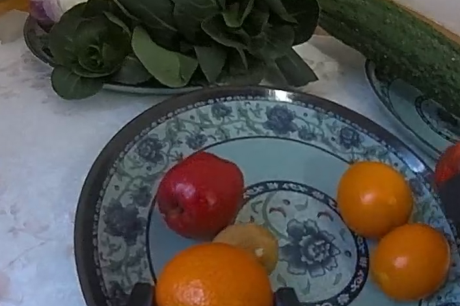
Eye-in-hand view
> Compared to 5 centimeters, is the red fruit near [200, 195] wider? Yes or no?
No.
> Depth estimate for the big blue-patterned plate near [293, 142], please. (Unit: cm)
~20.3 centimeters.
